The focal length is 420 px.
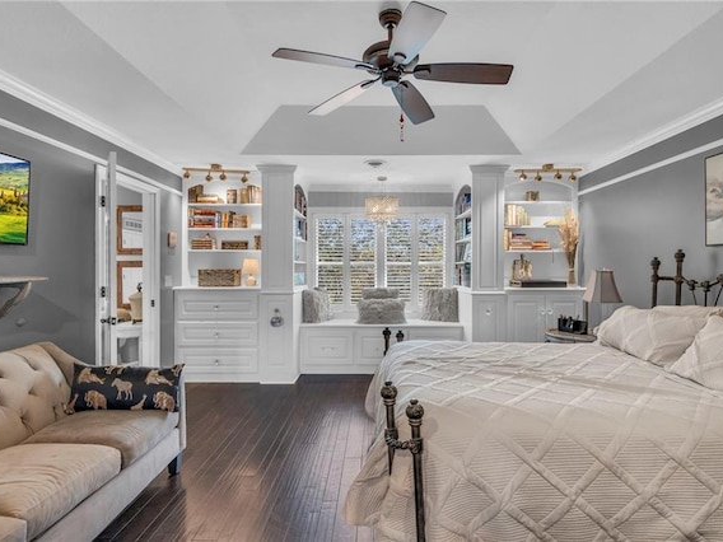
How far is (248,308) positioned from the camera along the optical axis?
16.6ft

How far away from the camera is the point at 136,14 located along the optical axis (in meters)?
2.54

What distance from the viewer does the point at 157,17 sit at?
259 cm

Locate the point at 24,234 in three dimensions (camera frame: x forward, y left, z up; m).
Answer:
(2.83, 2.23, 0.24)

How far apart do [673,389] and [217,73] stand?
143 inches

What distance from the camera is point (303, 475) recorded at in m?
2.79

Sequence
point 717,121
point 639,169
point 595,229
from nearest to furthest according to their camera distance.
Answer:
point 717,121, point 639,169, point 595,229

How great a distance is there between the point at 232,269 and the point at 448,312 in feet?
9.45

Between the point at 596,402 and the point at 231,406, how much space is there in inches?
133

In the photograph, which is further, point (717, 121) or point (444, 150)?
point (444, 150)

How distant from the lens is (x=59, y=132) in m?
3.20

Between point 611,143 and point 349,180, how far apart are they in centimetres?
313

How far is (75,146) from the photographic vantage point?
338 centimetres

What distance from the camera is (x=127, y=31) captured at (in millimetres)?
2630

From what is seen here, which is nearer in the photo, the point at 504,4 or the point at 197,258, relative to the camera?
the point at 504,4

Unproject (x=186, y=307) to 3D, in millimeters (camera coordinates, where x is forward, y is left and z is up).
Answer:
(5079, 2098, -435)

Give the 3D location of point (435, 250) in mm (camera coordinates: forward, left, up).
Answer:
(6091, -1091, 307)

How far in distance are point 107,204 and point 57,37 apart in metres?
1.23

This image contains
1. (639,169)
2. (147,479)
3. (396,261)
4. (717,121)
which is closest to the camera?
(147,479)

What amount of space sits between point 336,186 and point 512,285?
2796 mm

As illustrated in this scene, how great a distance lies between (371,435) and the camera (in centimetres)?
342

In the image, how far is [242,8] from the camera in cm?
269
